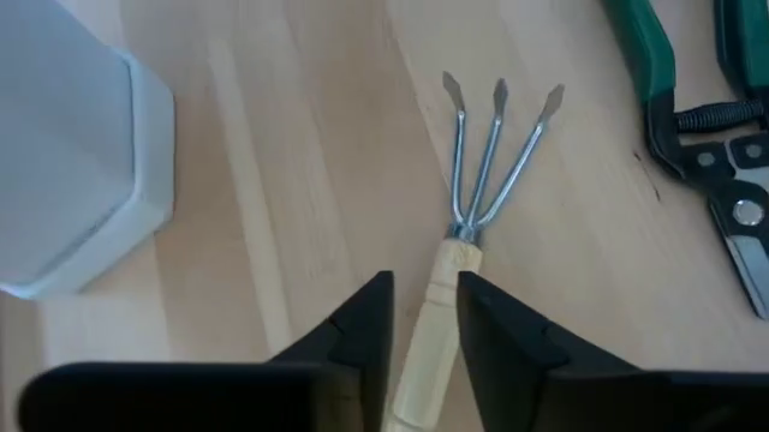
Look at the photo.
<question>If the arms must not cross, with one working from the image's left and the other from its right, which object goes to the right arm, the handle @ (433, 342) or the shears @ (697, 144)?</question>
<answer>the shears</answer>
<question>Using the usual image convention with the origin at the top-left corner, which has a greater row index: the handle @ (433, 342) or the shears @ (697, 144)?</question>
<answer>the handle</answer>
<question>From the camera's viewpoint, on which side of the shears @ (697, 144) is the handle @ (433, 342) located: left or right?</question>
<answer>left</answer>
